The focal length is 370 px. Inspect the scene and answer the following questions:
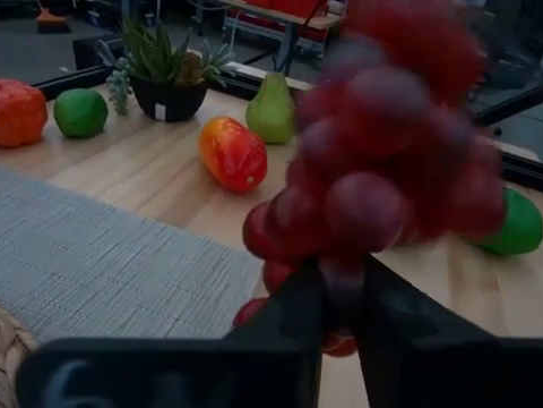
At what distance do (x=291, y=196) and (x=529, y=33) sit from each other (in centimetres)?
511.9

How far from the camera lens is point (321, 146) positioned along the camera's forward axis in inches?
3.75

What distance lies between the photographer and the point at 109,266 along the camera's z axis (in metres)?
0.29

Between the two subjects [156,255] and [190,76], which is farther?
[190,76]

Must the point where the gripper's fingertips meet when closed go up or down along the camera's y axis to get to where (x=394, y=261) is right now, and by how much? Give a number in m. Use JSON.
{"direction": "down", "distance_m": 0.035}

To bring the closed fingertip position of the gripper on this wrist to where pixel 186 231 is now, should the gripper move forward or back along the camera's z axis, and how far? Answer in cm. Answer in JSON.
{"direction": "forward", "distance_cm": 22.7}

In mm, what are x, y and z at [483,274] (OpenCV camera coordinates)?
(213, 71, 347)

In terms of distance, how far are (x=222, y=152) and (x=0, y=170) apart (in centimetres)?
20.6

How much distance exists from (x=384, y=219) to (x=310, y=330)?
0.04 meters

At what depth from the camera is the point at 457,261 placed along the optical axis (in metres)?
0.36

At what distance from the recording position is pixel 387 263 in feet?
1.12

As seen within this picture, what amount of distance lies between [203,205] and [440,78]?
0.972 ft

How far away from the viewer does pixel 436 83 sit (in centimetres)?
10.0

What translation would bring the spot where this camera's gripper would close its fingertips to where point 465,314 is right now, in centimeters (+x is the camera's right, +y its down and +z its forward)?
(14.8, 7.6, 19.3)

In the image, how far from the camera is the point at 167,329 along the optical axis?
0.25m

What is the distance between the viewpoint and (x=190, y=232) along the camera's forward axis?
1.097 ft

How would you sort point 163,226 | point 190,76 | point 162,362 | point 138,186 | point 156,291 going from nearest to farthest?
point 162,362, point 156,291, point 163,226, point 138,186, point 190,76

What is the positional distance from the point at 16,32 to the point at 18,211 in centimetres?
387.3

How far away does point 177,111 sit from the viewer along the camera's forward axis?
19.54 inches

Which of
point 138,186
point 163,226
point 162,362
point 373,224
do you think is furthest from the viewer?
point 138,186

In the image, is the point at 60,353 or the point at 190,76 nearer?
the point at 60,353

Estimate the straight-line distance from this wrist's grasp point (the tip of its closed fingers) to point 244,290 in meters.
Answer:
0.19

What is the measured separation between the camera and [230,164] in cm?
37.3

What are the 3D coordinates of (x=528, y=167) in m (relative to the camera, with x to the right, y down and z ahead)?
(0.416, -0.060, 0.553)

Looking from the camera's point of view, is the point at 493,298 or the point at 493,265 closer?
the point at 493,298

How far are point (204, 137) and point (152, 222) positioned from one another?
118 mm

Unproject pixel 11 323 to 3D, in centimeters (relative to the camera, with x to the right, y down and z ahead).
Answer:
(-15.3, 7.1, 23.0)
